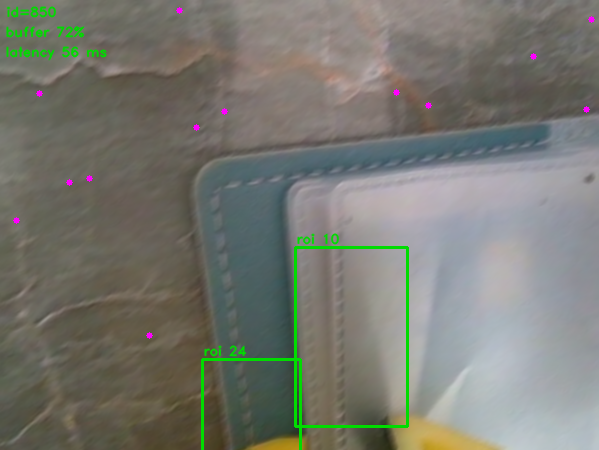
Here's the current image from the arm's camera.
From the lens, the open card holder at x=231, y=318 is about 0.09 m away.
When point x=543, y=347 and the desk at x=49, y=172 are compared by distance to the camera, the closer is the desk at x=49, y=172.
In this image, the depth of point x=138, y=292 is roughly 0.09 m.
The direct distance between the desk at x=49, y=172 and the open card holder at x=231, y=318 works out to 0.03 m.
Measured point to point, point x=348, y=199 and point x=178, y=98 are 0.03 m apart.
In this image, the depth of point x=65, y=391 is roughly 0.09 m.
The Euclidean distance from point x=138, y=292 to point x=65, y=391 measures 0.02 m.
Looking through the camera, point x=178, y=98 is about 0.08 m away.
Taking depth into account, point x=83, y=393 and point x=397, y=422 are 0.05 m apart.
